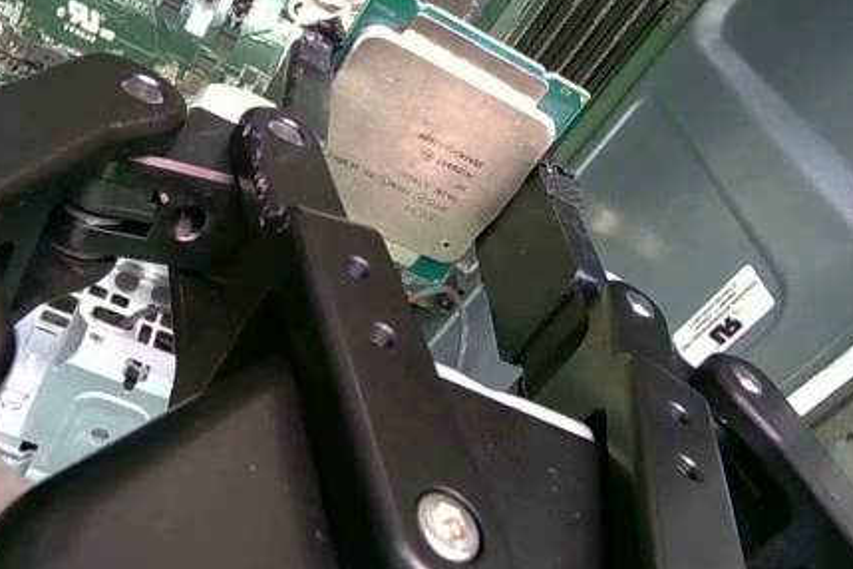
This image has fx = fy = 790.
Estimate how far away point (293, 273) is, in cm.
8.6
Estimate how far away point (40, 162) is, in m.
0.084
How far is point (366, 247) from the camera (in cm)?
9.2
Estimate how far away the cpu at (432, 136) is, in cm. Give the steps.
True span ≈ 4.2 cm
Endpoints: (332, 77), (520, 188)
Span in the image = sqrt((520 - 332)^2 + (188 - 77)^2) = 218 px
Distance from the camera = focal length * true span / span in the image = 790 * 4.2 / 218 = 15.2 cm
